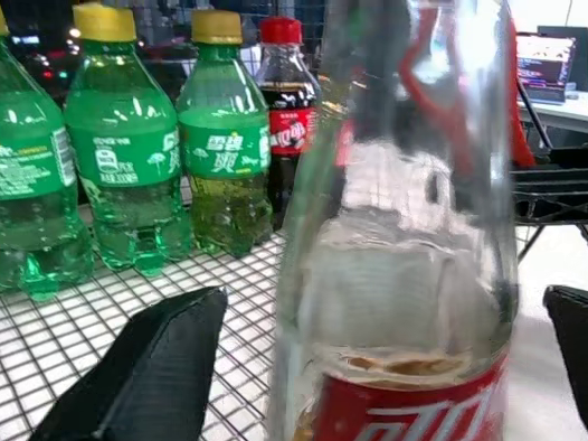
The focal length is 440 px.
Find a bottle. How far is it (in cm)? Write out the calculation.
Location: (120, 116)
Endpoints: (75, 150), (176, 125)
Size in pixels = √((176 - 75)² + (150 - 125)²) = 104 px
Real size ≈ 6.0 cm
Depth = focal length · real size / size in pixels = 440 · 6.0 / 104 = 25.4 cm
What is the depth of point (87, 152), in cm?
25.3
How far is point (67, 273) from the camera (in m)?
0.27
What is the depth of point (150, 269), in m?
0.31
